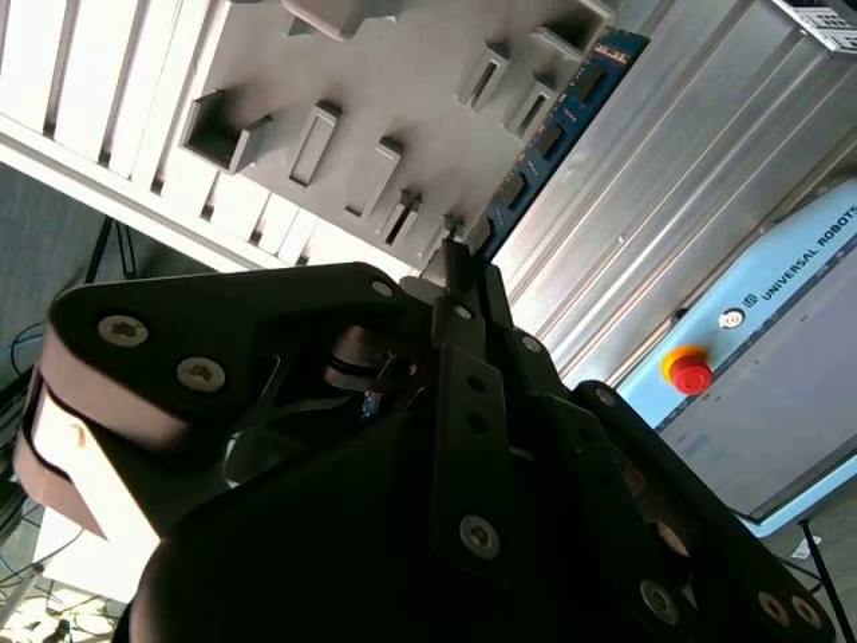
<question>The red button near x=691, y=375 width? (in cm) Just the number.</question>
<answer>2.6</answer>
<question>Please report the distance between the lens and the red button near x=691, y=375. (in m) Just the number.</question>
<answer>0.392</answer>
